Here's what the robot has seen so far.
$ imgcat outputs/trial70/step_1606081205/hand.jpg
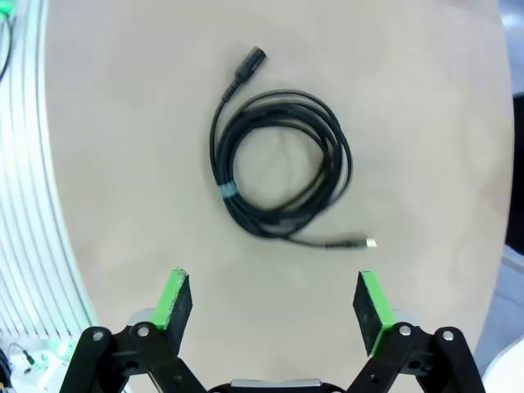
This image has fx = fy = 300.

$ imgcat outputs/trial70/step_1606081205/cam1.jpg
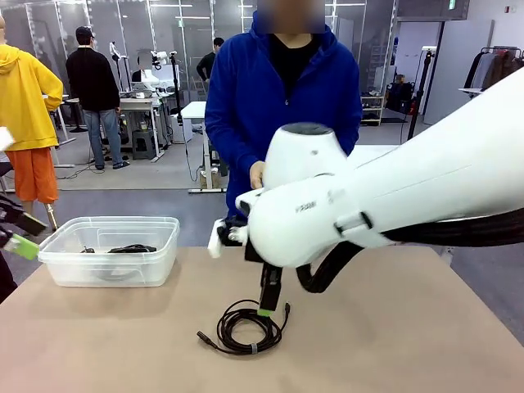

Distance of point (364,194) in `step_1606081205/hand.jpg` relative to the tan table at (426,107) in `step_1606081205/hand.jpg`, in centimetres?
about 12.6 cm
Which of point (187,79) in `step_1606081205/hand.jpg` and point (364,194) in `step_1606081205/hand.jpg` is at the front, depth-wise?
point (187,79) in `step_1606081205/hand.jpg`
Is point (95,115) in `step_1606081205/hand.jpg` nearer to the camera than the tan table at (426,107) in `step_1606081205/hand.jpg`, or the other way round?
point (95,115) in `step_1606081205/hand.jpg`
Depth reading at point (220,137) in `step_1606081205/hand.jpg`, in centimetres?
about 26.8 cm
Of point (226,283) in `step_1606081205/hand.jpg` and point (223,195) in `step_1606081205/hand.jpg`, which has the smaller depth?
point (223,195) in `step_1606081205/hand.jpg`
